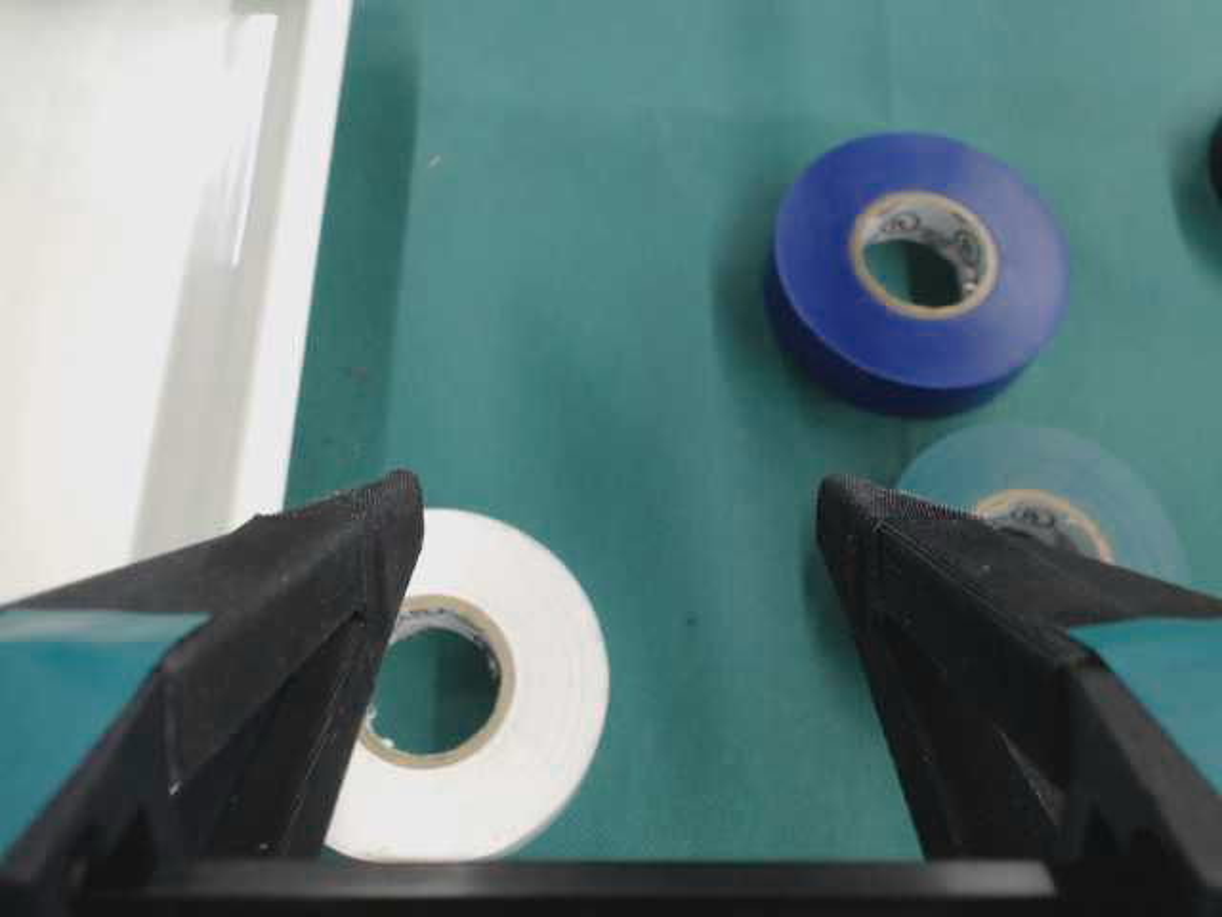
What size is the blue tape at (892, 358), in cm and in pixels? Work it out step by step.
Physical span ≈ 7.3 cm
Edges: (776, 264), (1066, 284)
Span in pixels = √((1066 - 776)² + (284 - 264)²) = 291 px
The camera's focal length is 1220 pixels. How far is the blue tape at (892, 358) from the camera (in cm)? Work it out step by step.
Distance = focal length × physical span / span in pixels = 1220 × 7.3 / 291 = 30.6 cm
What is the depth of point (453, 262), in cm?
31.4
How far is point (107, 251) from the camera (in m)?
0.307
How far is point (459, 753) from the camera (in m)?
0.248
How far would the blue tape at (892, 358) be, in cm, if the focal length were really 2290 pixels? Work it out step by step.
Distance = focal length × physical span / span in pixels = 2290 × 7.3 / 291 = 57.4 cm
